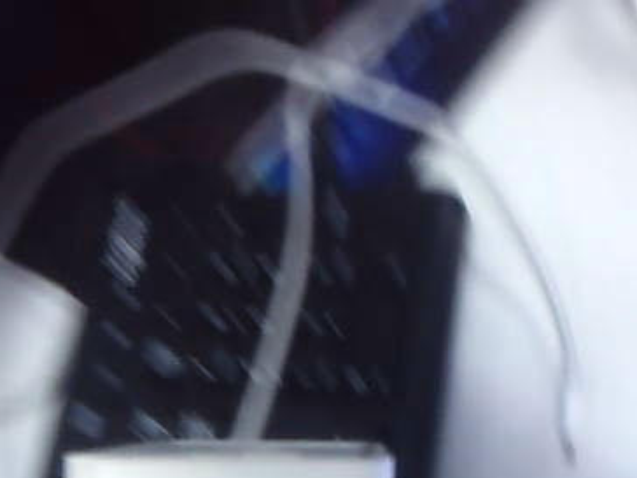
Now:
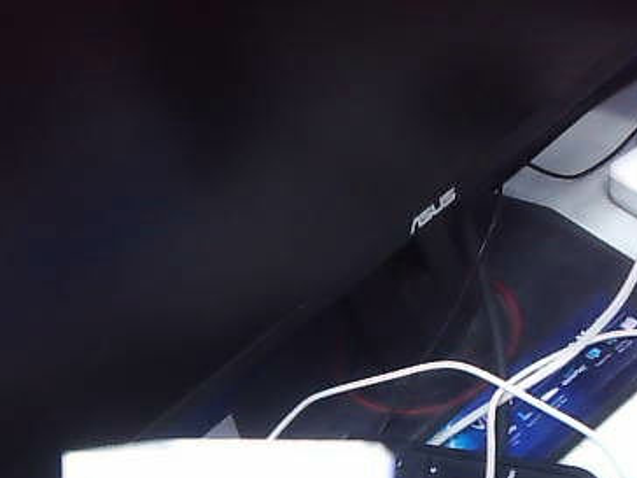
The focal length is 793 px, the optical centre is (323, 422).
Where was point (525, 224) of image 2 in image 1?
out of view
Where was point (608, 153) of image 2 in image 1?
out of view
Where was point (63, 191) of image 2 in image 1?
out of view
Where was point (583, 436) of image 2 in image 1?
[438, 141]
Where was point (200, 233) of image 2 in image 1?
out of view
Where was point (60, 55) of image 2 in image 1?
out of view
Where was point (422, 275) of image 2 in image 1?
out of view
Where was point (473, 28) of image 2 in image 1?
out of view
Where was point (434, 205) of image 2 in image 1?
out of view
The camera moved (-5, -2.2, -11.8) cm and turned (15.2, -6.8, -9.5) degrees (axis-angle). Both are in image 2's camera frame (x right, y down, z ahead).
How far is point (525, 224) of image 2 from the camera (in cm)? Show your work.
In image 1: out of view, so can't triangulate
Depth ≈ 53.7 cm
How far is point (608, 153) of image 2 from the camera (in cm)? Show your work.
In image 1: out of view, so can't triangulate
Depth ≈ 56.2 cm
